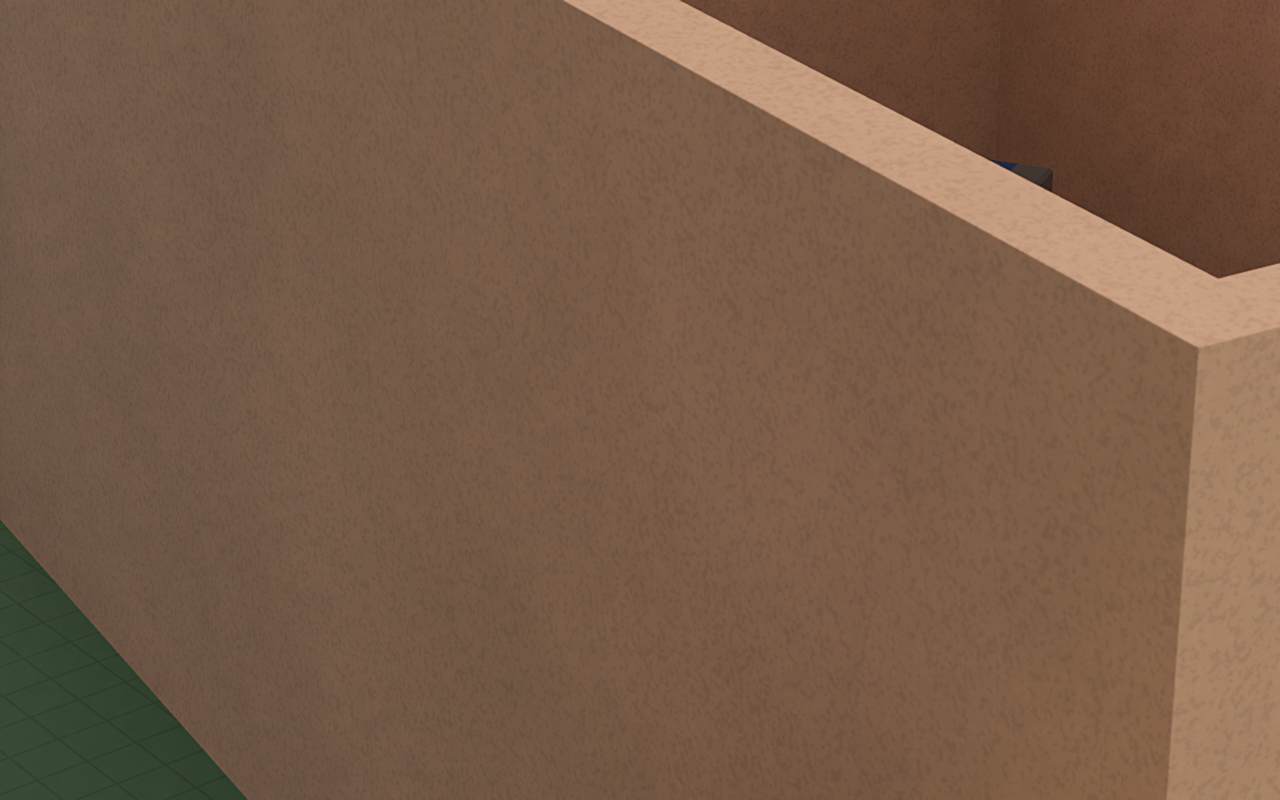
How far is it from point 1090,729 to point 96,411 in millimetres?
289

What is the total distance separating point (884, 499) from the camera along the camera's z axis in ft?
1.115

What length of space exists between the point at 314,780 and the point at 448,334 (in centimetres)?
11.0

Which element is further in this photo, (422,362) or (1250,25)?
(1250,25)

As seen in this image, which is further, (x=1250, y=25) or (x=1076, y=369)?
(x=1250, y=25)

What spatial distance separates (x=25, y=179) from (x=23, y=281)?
2.3 centimetres

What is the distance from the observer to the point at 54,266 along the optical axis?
571mm

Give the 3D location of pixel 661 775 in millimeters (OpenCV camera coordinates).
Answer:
(3, 46, 401)

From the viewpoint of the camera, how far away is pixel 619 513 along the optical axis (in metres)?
0.396

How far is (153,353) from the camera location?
534 millimetres

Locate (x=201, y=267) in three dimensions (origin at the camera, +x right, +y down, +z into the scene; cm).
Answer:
(-6.8, -2.1, 50.6)

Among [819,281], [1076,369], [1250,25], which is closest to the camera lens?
[1076,369]

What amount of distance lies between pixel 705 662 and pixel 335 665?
4.76 inches

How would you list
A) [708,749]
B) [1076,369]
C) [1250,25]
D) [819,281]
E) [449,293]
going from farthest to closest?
[1250,25] > [449,293] > [708,749] > [819,281] > [1076,369]

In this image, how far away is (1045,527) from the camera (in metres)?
0.315

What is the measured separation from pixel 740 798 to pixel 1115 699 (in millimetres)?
83

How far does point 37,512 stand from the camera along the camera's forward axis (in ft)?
2.009

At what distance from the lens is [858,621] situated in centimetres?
35.0

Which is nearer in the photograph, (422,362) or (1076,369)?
(1076,369)

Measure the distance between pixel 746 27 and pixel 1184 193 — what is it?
100 mm

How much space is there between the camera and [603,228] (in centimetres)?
38.3

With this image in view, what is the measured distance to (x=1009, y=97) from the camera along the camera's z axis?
0.741 metres

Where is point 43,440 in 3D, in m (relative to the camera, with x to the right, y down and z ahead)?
(-0.110, 0.007, 0.599)
